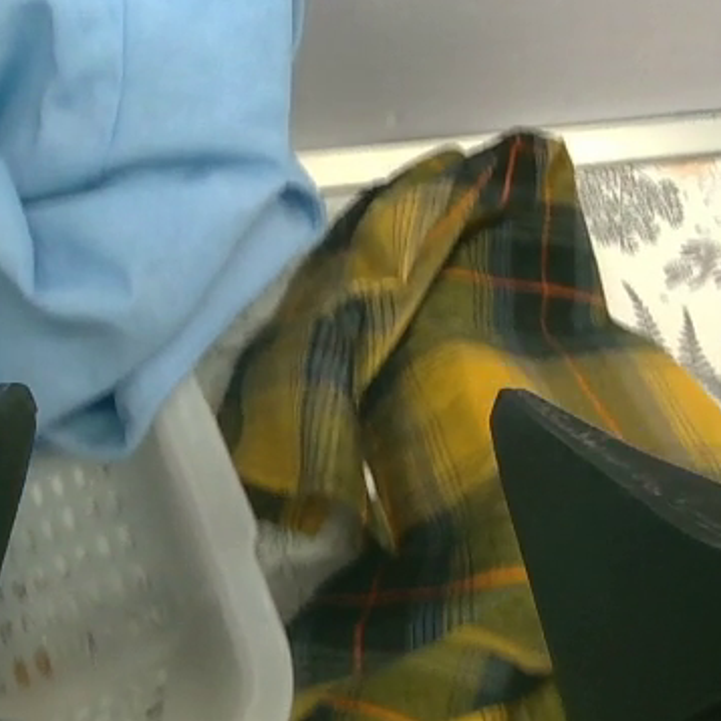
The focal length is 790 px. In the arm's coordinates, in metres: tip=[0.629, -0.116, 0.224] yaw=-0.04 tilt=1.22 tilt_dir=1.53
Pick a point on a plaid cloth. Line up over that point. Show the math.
Plaid cloth: at (452, 291)
Spot straight below the gripper: (264, 481)
Offset right in the picture ≈ 0.069 m
Offset up in the picture ≈ 0.072 m
Picture right, in the arm's axes = (cos(yaw), sin(yaw)) = (cos(-0.04), sin(-0.04)) = (0.999, -0.040)
Picture up, in the arm's axes = (-sin(yaw), cos(yaw)) = (0.040, 0.999)
Move = offset right · picture right + offset up · picture up = 0.069 · (0.999, -0.040) + 0.072 · (0.040, 0.999) = (0.072, 0.069) m
Goal = tip + move = (0.629, -0.116) + (0.072, 0.069) = (0.701, -0.047) m
Distance to move = √(0.072² + 0.069²) = 0.100 m
Lined up to begin with (within 0.02 m)? 0.100 ≥ 0.02, so no
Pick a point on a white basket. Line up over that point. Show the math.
White basket: at (133, 635)
Spot straight below the gripper: (264, 481)
Offset right in the picture ≈ -0.052 m
Offset up in the picture ≈ -0.052 m
Picture right, in the arm's axes = (cos(yaw), sin(yaw)) = (cos(-0.04), sin(-0.04)) = (0.999, -0.040)
Picture up, in the arm's axes = (-sin(yaw), cos(yaw)) = (0.040, 0.999)
Move = offset right · picture right + offset up · picture up = -0.052 · (0.999, -0.040) + (-0.052) · (0.040, 0.999) = (-0.054, -0.050) m
Goal = tip + move = (0.629, -0.116) + (-0.054, -0.050) = (0.575, -0.166) m
Distance to move = √((-0.054)² + (-0.050)²) = 0.074 m
Lined up to begin with (within 0.02 m)? 0.074 ≥ 0.02, so no
